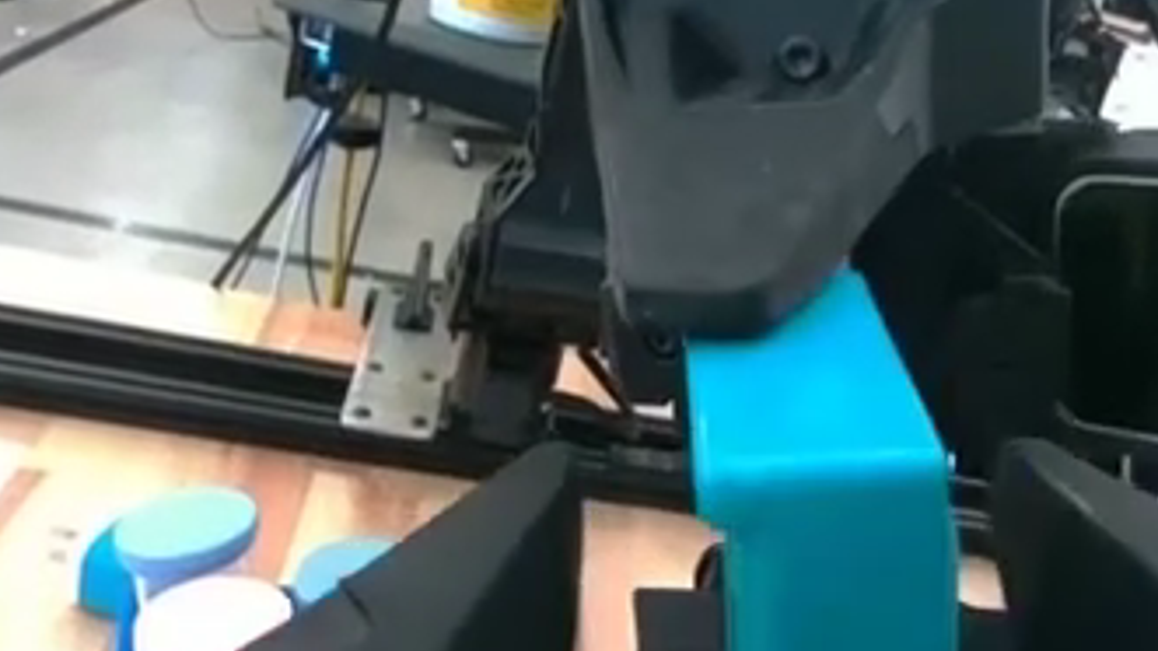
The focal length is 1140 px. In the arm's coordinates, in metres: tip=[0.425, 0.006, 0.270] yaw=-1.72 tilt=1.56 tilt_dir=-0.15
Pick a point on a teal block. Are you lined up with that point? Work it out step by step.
Teal block: at (813, 565)
Where the gripper would land if lowered straight down: (796, 484)
Offset right in the image ≈ -0.003 m
Offset up in the image ≈ -0.027 m
Image right, in the arm's axes = (cos(yaw), sin(yaw)) = (cos(-1.72), sin(-1.72)) = (-0.149, -0.989)
Image up, in the arm's axes = (-sin(yaw), cos(yaw)) = (0.989, -0.149)
Move = offset right × image right + offset up × image up = -0.003 × (-0.149, -0.989) + (-0.027) × (0.989, -0.149) = (-0.026, 0.007) m
New position = tip + move = (0.425, 0.006) + (-0.026, 0.007) = (0.399, 0.013) m
Distance to move = √((-0.026)² + 0.007²) = 0.027 m
Lined up (within 0.02 m)? 0.027 ≥ 0.02, so no
